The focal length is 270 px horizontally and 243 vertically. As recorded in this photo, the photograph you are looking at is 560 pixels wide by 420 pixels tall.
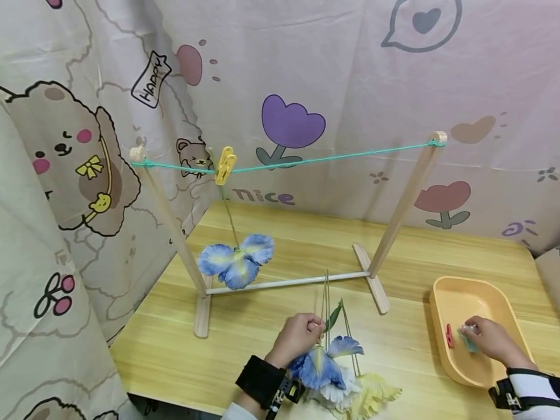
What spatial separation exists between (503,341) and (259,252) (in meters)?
0.468

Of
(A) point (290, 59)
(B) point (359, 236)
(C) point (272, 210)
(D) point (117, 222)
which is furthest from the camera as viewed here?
(C) point (272, 210)

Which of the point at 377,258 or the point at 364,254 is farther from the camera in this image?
the point at 364,254

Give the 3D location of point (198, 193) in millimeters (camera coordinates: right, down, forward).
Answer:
(-248, -55, 840)

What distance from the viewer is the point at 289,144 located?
0.633 meters

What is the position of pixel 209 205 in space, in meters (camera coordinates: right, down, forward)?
(-0.226, -0.017, 0.890)

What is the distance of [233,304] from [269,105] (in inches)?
20.45

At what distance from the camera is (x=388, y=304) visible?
62.4cm

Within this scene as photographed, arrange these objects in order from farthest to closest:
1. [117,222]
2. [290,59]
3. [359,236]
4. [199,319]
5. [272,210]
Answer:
[272,210] > [359,236] > [199,319] > [117,222] > [290,59]

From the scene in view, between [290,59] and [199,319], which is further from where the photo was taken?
[199,319]

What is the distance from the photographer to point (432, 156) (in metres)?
0.376

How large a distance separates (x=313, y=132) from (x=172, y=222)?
0.455m

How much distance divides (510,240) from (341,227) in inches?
19.86

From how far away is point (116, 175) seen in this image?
53.5 centimetres

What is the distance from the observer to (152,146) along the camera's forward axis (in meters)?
0.611

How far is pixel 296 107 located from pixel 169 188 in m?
0.381

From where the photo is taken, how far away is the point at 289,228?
0.832 m

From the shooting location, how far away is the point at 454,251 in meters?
0.748

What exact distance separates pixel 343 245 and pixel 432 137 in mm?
467

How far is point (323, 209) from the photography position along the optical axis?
859mm

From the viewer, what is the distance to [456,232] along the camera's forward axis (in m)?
0.782

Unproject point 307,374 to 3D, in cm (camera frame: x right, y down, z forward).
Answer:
(4.9, 31.9, 46.3)

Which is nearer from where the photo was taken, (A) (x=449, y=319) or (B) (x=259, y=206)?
(A) (x=449, y=319)
